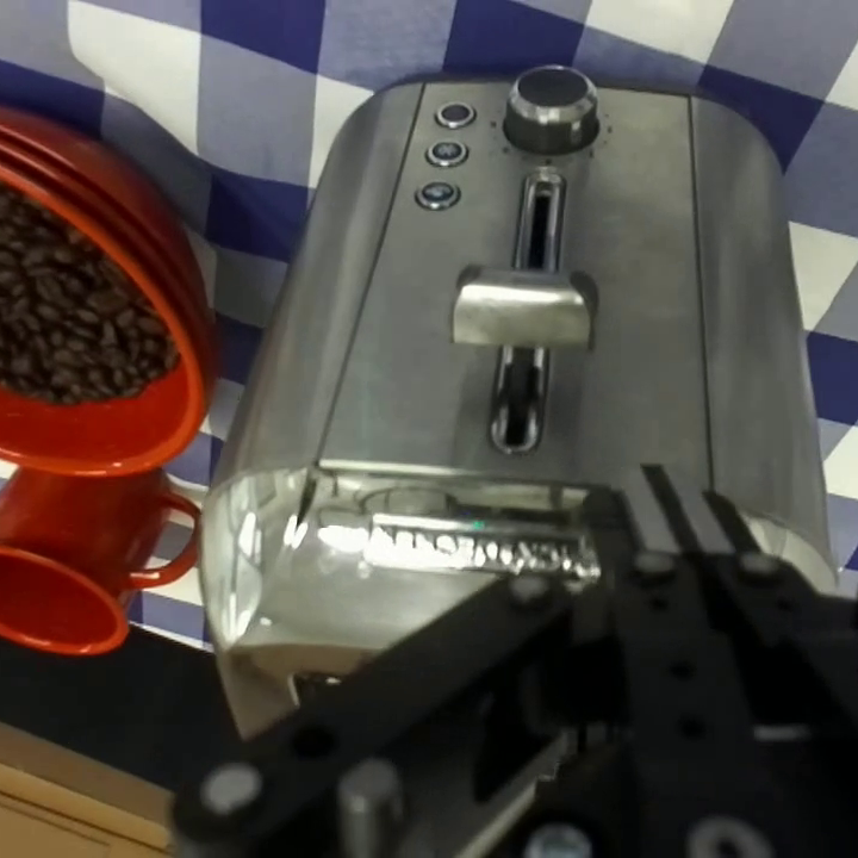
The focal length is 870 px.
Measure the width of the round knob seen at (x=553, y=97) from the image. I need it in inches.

A gripper closing on the round knob seen at (x=553, y=97) needs an opening of about 1.0 in.

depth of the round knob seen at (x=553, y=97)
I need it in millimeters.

The distance from the camera to the round knob seen at (x=553, y=97) is 240 mm.

